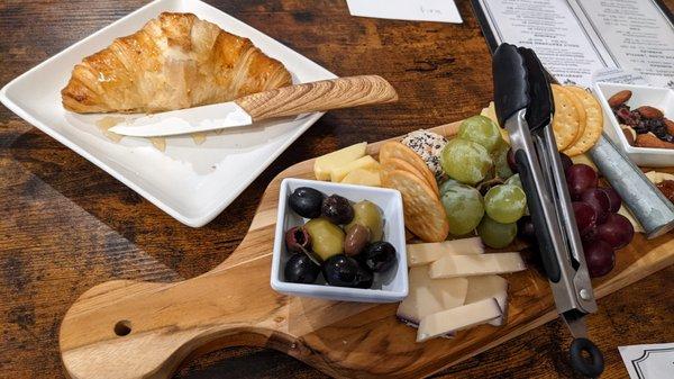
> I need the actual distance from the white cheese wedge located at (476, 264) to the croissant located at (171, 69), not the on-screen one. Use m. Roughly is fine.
around 0.24 m
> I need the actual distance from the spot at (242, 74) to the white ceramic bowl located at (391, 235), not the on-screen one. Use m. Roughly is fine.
around 0.18 m
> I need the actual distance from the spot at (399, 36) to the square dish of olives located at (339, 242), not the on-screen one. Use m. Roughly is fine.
around 0.29 m
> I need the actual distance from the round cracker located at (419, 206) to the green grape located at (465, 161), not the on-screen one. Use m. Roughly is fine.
around 0.04 m
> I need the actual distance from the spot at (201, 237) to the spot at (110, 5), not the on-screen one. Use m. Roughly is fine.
around 0.24 m
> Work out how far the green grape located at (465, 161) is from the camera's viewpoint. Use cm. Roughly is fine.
around 45 cm
